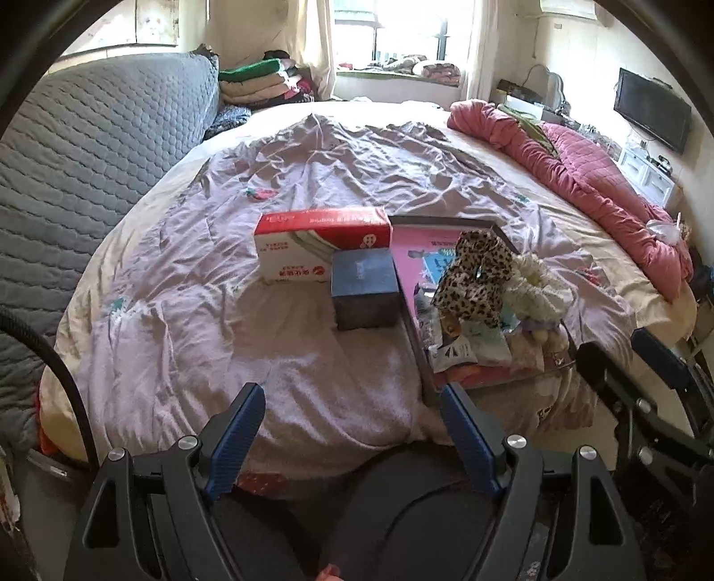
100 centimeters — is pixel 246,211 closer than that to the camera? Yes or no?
Yes
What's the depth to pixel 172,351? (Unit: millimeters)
291 millimeters
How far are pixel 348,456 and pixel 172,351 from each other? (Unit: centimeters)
24.8 centimeters
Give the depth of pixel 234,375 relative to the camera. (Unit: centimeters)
27.3 centimeters
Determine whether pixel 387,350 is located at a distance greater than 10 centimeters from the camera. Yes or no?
Yes
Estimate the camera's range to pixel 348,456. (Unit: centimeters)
24.5 centimeters
